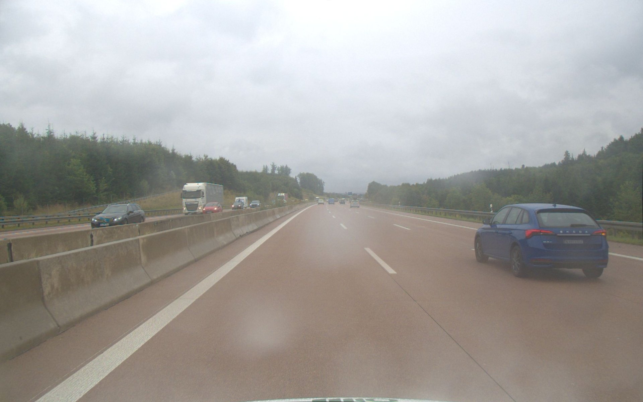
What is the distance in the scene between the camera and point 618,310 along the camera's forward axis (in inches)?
302

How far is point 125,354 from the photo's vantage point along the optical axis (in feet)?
17.4

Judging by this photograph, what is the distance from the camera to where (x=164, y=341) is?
18.9ft

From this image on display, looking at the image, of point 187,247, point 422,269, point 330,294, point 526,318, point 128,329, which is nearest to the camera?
point 128,329

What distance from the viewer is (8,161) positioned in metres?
65.9

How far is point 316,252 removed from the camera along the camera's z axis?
1557cm

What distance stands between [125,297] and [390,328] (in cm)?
413

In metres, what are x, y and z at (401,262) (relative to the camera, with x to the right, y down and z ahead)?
(1.82, 1.51, 13.27)

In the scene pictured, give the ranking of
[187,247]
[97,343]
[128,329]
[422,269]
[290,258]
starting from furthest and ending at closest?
1. [290,258]
2. [187,247]
3. [422,269]
4. [128,329]
5. [97,343]

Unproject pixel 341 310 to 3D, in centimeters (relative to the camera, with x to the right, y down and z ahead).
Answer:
(20, 150, 757)

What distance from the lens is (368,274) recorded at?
36.0ft

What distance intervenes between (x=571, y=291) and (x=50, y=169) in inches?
3124

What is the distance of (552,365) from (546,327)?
170 centimetres

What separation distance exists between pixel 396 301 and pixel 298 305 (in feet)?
4.97

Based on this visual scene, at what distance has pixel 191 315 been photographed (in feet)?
23.4

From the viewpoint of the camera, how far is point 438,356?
17.4ft

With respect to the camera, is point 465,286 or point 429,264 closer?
point 465,286

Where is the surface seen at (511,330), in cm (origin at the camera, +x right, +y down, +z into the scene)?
(217, 149, 636)

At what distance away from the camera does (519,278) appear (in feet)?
34.9

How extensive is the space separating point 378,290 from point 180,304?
328 centimetres

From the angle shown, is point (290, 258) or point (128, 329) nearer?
point (128, 329)

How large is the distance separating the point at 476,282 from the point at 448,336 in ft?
14.2
